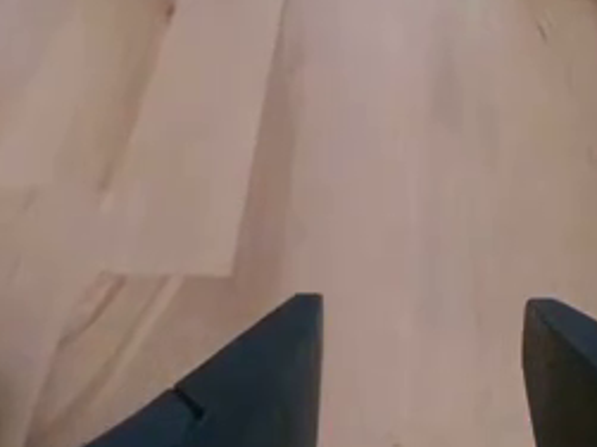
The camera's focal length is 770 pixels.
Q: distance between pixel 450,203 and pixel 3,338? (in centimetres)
14.1 centimetres.

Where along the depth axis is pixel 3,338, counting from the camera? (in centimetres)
23.0 centimetres.

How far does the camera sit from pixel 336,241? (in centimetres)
24.3 centimetres.

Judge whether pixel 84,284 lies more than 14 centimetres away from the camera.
Yep.

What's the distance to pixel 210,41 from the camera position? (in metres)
0.315 metres.

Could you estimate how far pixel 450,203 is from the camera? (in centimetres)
24.9 centimetres.

